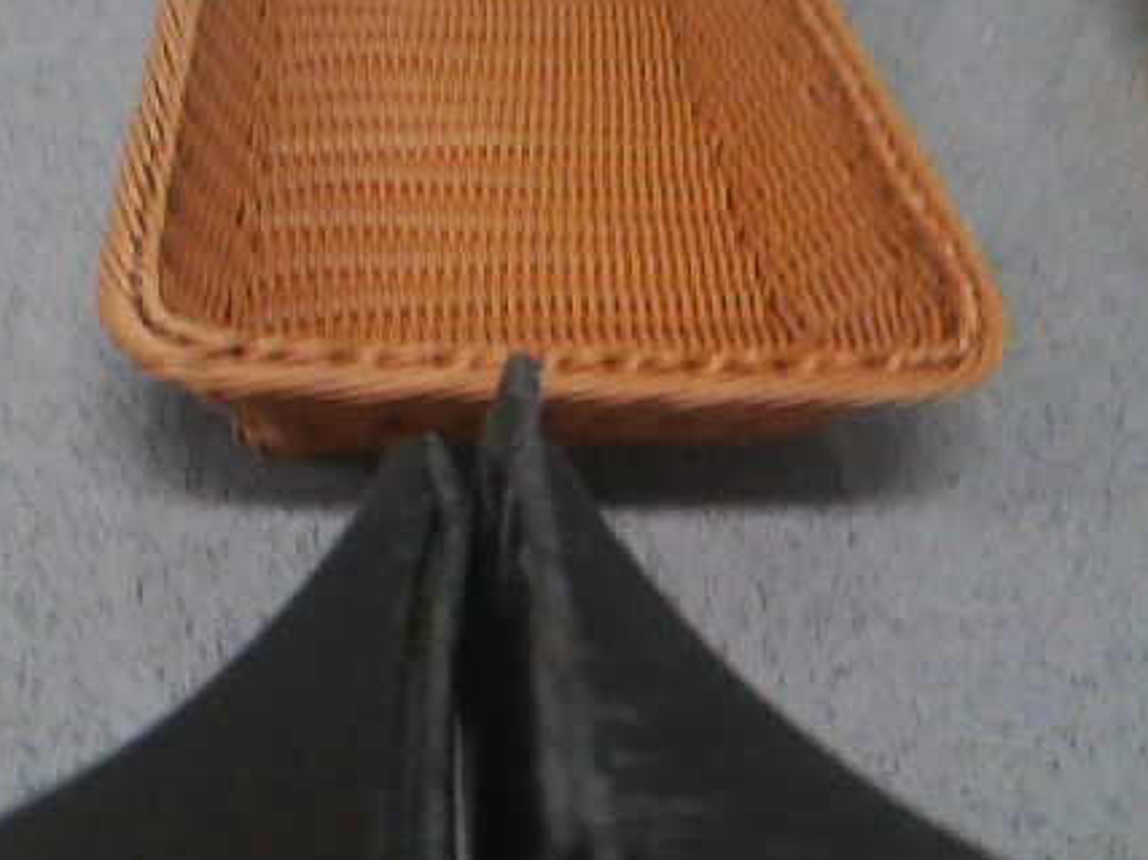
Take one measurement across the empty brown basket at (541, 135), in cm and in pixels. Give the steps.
True span ≈ 24.1 cm
Opposite edges: (130, 138), (912, 138)
Span in pixels = 912 − 130 = 782 px
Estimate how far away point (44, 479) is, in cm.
37.1
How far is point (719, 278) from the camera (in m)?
0.440
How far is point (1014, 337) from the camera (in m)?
0.452
